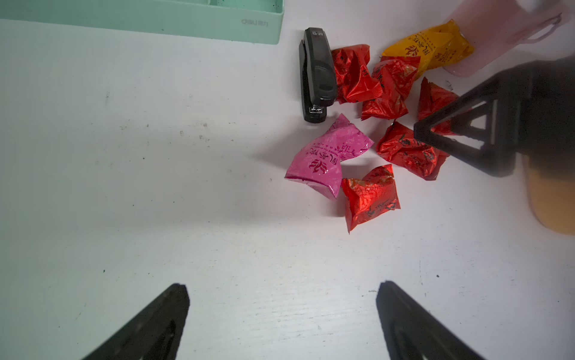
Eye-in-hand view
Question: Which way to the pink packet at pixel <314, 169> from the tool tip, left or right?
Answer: right

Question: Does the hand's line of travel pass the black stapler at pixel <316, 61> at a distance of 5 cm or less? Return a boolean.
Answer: false

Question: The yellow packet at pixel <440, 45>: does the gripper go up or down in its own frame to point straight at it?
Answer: up

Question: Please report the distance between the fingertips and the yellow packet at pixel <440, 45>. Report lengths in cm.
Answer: 33.0

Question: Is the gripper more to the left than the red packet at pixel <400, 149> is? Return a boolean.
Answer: true

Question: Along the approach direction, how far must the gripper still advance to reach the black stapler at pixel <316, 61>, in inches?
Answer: 7.9

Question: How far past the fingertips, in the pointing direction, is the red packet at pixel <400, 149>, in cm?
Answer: 17.3

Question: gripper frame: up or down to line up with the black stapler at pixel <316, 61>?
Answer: up

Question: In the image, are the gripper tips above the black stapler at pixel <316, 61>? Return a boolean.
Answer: false

